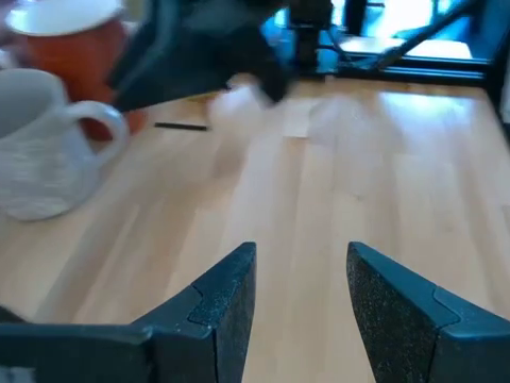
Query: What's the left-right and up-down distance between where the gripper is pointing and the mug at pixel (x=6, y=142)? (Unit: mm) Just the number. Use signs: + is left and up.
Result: [204, 7]
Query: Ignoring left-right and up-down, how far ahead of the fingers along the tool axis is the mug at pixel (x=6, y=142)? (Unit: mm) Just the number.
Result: 153
